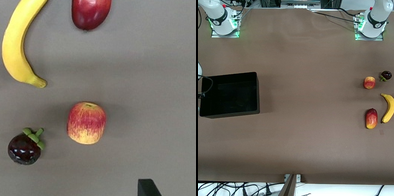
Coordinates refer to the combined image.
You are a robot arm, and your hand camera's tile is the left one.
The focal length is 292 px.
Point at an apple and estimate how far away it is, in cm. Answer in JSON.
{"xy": [86, 122], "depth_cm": 49.7}
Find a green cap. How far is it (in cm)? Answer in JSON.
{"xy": [40, 145], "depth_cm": 54.9}
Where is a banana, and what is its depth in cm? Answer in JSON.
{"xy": [22, 36], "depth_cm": 49.2}
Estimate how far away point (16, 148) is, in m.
0.530
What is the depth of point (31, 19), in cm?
48.6
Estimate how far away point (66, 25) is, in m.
0.515
